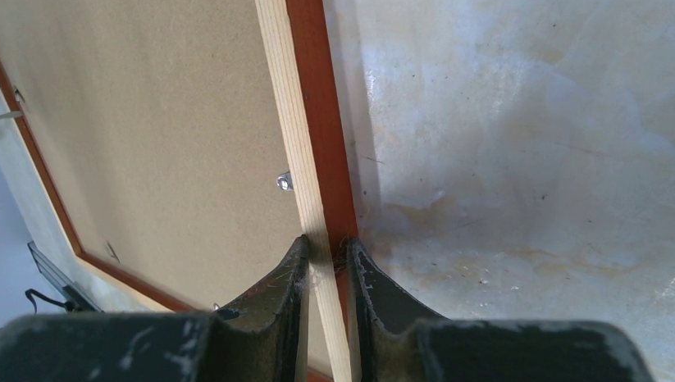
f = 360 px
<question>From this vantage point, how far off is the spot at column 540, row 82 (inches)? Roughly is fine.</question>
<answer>4 in.</answer>
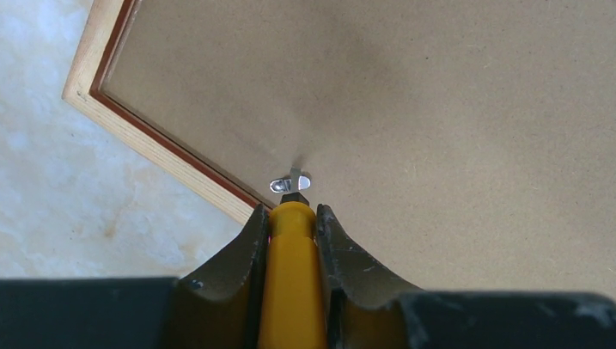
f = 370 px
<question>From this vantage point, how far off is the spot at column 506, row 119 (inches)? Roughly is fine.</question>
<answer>7 in.</answer>
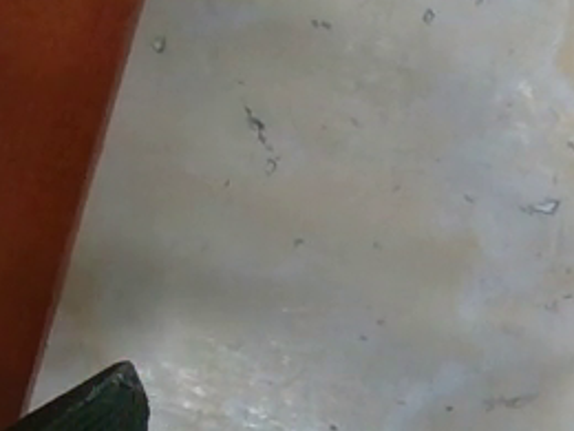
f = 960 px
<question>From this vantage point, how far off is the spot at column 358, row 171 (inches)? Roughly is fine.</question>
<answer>6 in.</answer>
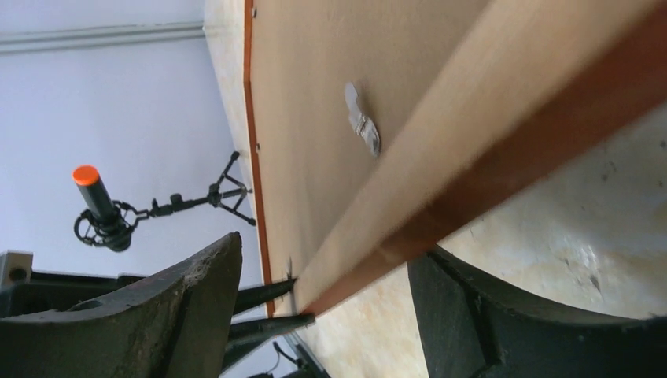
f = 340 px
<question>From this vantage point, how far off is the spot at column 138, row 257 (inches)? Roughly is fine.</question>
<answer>31 in.</answer>
